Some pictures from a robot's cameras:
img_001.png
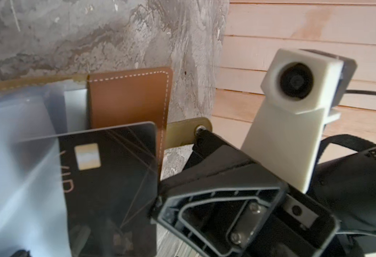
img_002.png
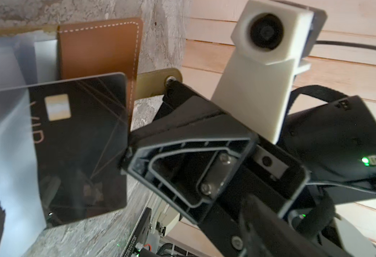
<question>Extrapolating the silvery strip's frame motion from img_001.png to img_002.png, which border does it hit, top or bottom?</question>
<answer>top</answer>
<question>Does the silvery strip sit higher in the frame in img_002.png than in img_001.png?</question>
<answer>yes</answer>
